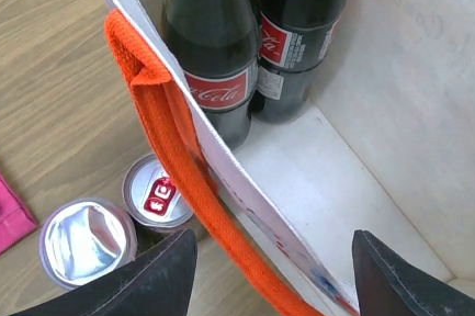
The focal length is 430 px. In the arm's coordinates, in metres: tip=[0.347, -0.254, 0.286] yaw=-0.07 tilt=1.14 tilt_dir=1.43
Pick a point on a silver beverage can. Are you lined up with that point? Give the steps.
Silver beverage can: at (87, 237)
Going straight down, the gripper lands at: (250, 269)
Gap right in the picture ~ -0.097 m
Gap up in the picture ~ 0.015 m
Picture right, in the arm's axes = (cos(yaw), sin(yaw)) = (cos(-0.07), sin(-0.07)) = (0.998, -0.070)
Picture up, in the arm's axes = (-sin(yaw), cos(yaw)) = (0.070, 0.998)
Move = gap right * picture right + gap up * picture up = -0.097 * (0.998, -0.070) + 0.015 * (0.070, 0.998) = (-0.096, 0.022) m
Goal = tip + move = (0.347, -0.254) + (-0.096, 0.022) = (0.251, -0.232) m
Distance to move = sqrt((-0.096)**2 + 0.022**2) = 0.098 m
Lined up (within 0.02 m)? 0.098 >= 0.02, so no
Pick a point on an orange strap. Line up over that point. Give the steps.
Orange strap: at (160, 103)
Going straight down, the gripper lands at: (250, 269)
Gap right in the picture ~ -0.049 m
Gap up in the picture ~ 0.071 m
Picture right, in the arm's axes = (cos(yaw), sin(yaw)) = (cos(-0.07), sin(-0.07)) = (0.998, -0.070)
Picture up, in the arm's axes = (-sin(yaw), cos(yaw)) = (0.070, 0.998)
Move = gap right * picture right + gap up * picture up = -0.049 * (0.998, -0.070) + 0.071 * (0.070, 0.998) = (-0.044, 0.074) m
Goal = tip + move = (0.347, -0.254) + (-0.044, 0.074) = (0.303, -0.180) m
Distance to move = sqrt((-0.044)**2 + 0.074**2) = 0.086 m
Lined up before the move (within 0.02 m)? 0.086 >= 0.02, so no
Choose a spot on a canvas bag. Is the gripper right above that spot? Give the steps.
Canvas bag: at (465, 131)
Going straight down, the gripper lands at: (250, 269)
Gap right in the picture ~ 0.150 m
Gap up in the picture ~ 0.094 m
Picture right, in the arm's axes = (cos(yaw), sin(yaw)) = (cos(-0.07), sin(-0.07)) = (0.998, -0.070)
Picture up, in the arm's axes = (-sin(yaw), cos(yaw)) = (0.070, 0.998)
Move = gap right * picture right + gap up * picture up = 0.150 * (0.998, -0.070) + 0.094 * (0.070, 0.998) = (0.156, 0.083) m
Goal = tip + move = (0.347, -0.254) + (0.156, 0.083) = (0.503, -0.171) m
Distance to move = sqrt(0.156**2 + 0.083**2) = 0.177 m
Lined up (within 0.02 m)? 0.177 >= 0.02, so no
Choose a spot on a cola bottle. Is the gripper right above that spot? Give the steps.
Cola bottle: at (208, 21)
Going straight down, the gripper lands at: (250, 269)
Gap right in the picture ~ -0.028 m
Gap up in the picture ~ 0.119 m
Picture right, in the arm's axes = (cos(yaw), sin(yaw)) = (cos(-0.07), sin(-0.07)) = (0.998, -0.070)
Picture up, in the arm's axes = (-sin(yaw), cos(yaw)) = (0.070, 0.998)
Move = gap right * picture right + gap up * picture up = -0.028 * (0.998, -0.070) + 0.119 * (0.070, 0.998) = (-0.020, 0.121) m
Goal = tip + move = (0.347, -0.254) + (-0.020, 0.121) = (0.327, -0.133) m
Distance to move = sqrt((-0.020)**2 + 0.121**2) = 0.123 m
Lined up (within 0.02 m)? 0.123 >= 0.02, so no
